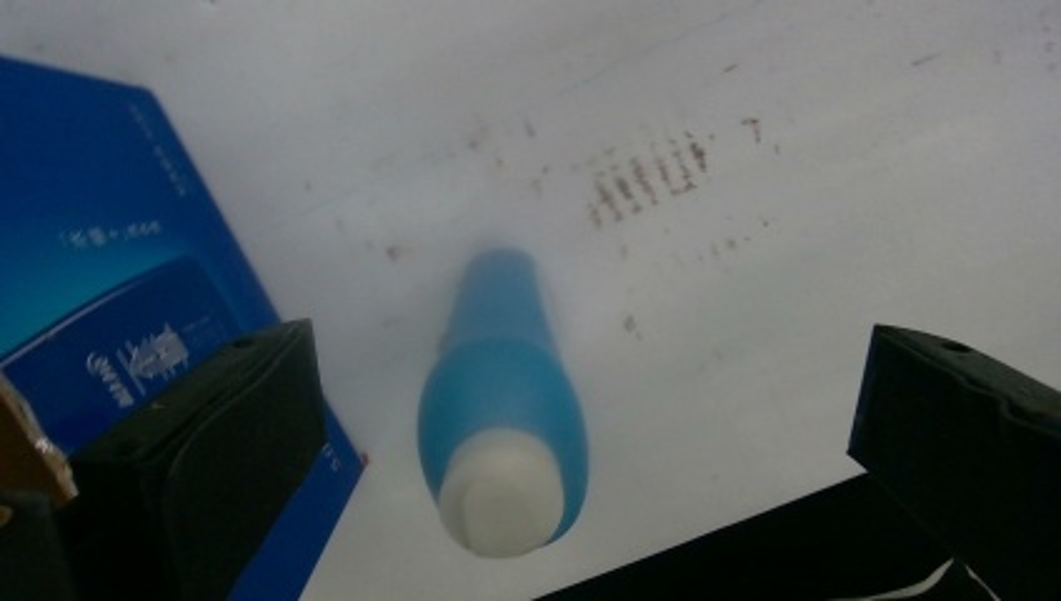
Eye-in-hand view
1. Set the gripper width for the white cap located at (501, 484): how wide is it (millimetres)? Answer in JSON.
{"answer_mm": 31}
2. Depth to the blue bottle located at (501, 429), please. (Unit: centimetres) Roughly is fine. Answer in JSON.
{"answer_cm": 15}
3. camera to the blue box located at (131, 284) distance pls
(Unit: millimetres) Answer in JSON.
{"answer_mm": 217}
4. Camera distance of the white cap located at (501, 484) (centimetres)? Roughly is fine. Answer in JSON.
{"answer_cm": 14}
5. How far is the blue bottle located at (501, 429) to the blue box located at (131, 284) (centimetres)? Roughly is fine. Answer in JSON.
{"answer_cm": 17}
